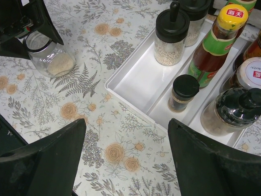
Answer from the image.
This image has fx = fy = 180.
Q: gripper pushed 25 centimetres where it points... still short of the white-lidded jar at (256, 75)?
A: no
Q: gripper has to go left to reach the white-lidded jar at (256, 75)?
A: no
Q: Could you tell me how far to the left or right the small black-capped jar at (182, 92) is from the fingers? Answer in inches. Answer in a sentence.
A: Measured left/right from the fingertips, the small black-capped jar at (182, 92) sits 3.5 inches right.
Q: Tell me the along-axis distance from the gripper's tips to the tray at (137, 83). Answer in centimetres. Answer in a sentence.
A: The fingertips would draw even with the tray at (137, 83) after a forward move of 20.9 centimetres.
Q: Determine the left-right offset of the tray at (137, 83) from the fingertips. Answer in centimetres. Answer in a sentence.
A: Centering the tool tip on the tray at (137, 83) calls for a sideways translation of 2.5 centimetres right.
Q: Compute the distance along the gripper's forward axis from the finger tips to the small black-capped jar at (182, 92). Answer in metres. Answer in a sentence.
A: The approach depth from the fingertips to the small black-capped jar at (182, 92) is about 0.106 metres.
